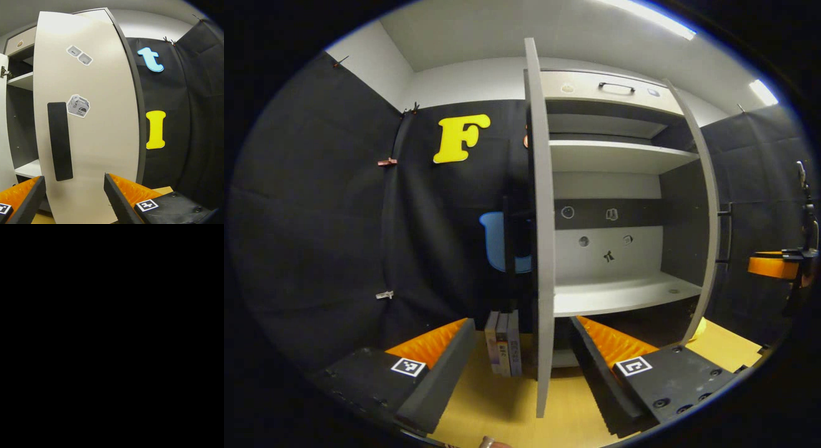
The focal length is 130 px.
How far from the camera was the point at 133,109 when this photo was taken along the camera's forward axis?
12.94 inches

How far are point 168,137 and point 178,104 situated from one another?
294mm

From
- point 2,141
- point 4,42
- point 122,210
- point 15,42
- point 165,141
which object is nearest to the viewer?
point 122,210

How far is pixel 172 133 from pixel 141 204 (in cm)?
93.8

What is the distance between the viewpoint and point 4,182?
28.0cm

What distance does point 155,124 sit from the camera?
0.884m

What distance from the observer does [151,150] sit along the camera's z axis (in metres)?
0.863

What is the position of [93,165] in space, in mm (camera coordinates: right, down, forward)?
(-40, 160, 303)

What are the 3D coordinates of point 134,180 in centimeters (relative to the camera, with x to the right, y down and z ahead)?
(8.1, 21.5, 31.4)

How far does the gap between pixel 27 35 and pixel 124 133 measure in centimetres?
61.1

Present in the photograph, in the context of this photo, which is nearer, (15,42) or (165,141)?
(15,42)

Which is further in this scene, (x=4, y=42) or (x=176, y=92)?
(x=4, y=42)

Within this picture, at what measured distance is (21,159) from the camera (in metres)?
0.419

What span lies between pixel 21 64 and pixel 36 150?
1.716 ft

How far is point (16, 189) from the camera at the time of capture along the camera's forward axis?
72 mm

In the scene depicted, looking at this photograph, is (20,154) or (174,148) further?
(174,148)

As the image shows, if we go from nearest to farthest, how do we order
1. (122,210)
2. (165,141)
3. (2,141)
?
(122,210), (2,141), (165,141)

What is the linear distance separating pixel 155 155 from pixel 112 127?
0.714 meters

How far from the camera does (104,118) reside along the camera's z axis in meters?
0.317

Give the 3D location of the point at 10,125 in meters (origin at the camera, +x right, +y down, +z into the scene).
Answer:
(-0.399, 0.059, 0.381)

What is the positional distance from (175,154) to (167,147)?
0.380 feet

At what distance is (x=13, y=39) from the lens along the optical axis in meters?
0.380

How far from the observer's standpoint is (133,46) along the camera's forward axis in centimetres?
102.6
